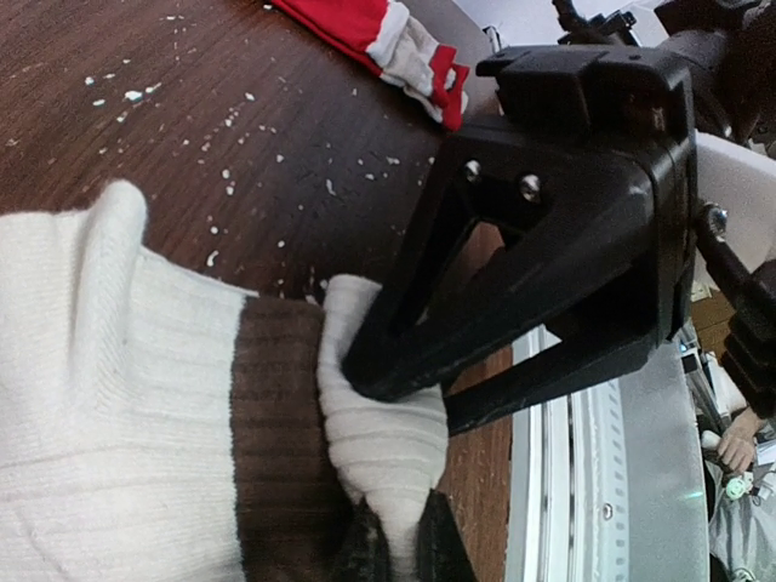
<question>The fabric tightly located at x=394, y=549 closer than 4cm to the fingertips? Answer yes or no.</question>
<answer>Yes</answer>
